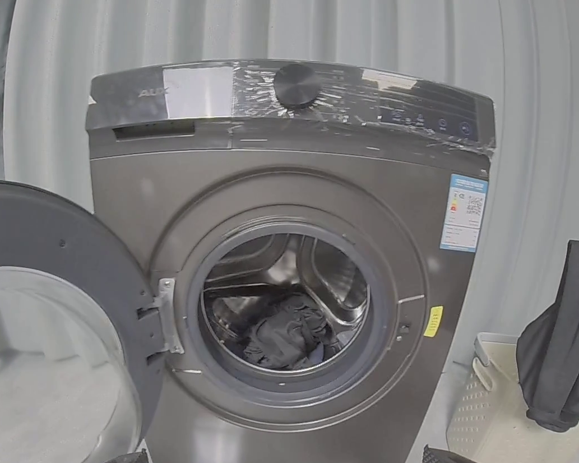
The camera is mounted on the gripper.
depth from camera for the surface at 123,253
It's 33.8 cm away.
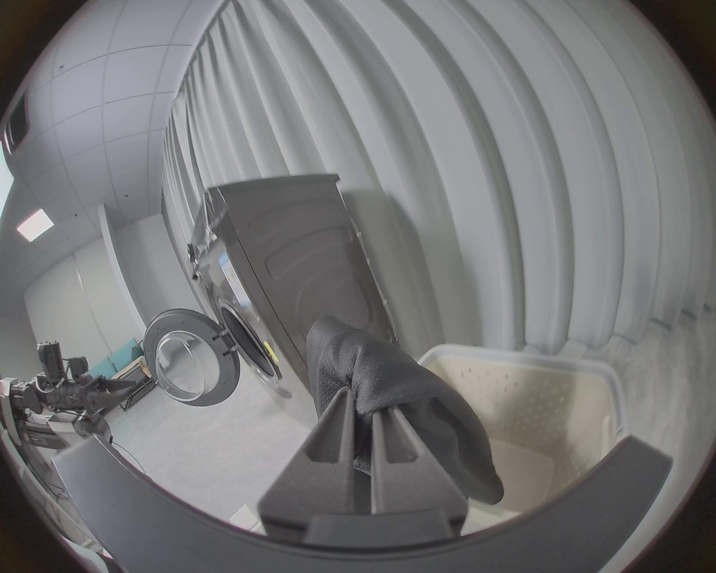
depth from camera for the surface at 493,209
It's 46.4 cm away.
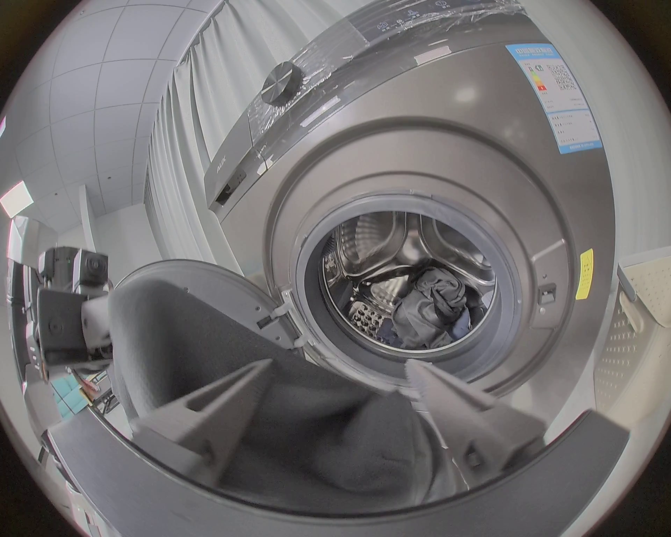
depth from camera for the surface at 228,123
It's 79.8 cm away.
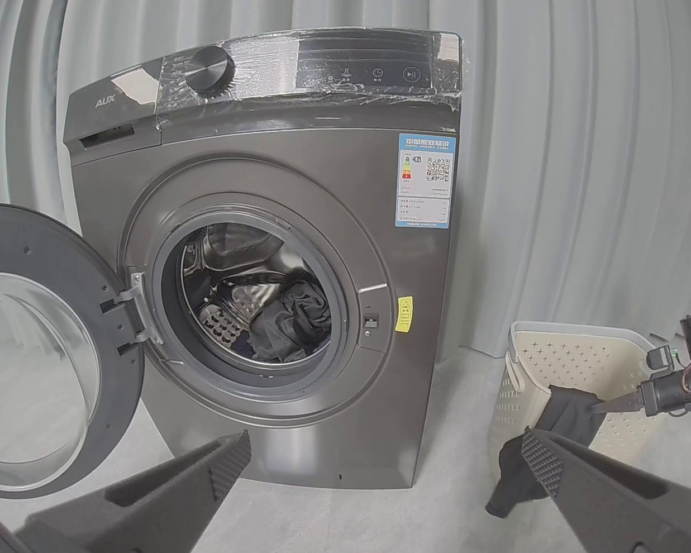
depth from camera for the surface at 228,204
It's 37.2 cm away.
